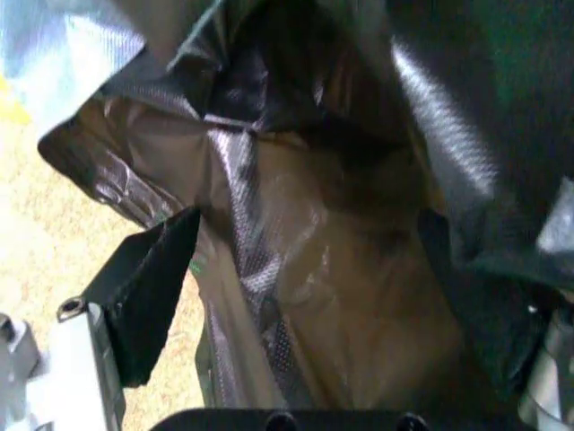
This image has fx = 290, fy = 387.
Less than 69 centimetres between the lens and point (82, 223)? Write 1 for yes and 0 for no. 1
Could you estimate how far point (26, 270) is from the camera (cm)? 28.0 centimetres
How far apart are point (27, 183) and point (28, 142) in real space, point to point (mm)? 32 millimetres
